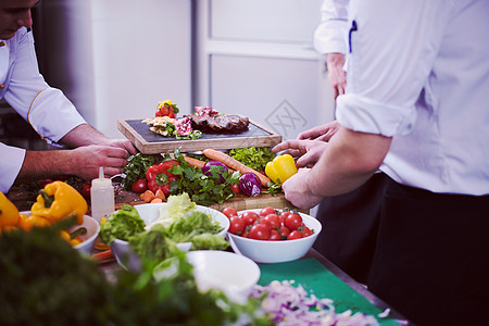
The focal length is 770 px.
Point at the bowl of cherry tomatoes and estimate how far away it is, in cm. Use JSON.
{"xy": [271, 234], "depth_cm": 150.8}
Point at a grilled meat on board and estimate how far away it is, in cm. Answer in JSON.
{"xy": [220, 123], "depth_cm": 213.7}
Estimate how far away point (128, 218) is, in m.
1.46
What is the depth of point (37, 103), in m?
2.13
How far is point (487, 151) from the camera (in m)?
1.46
